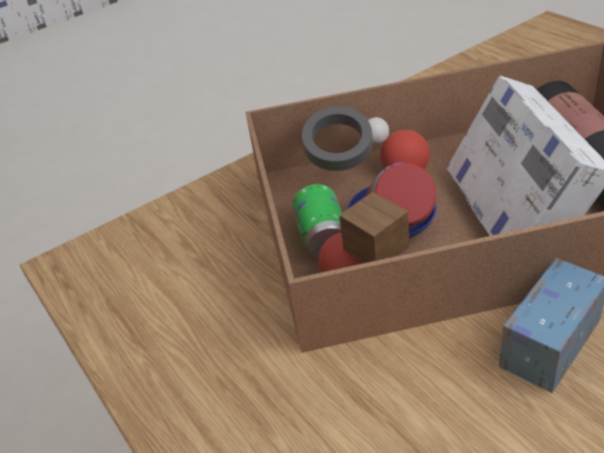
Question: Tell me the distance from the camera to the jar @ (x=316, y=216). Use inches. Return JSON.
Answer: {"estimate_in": 37.5}

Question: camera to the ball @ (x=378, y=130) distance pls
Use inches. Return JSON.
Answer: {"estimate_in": 41.9}

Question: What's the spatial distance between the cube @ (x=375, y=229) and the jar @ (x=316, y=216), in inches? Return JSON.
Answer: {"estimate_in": 6.2}

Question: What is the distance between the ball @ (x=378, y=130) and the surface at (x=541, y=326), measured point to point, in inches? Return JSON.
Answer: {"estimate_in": 16.8}

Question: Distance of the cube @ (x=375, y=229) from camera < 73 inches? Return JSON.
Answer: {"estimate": true}

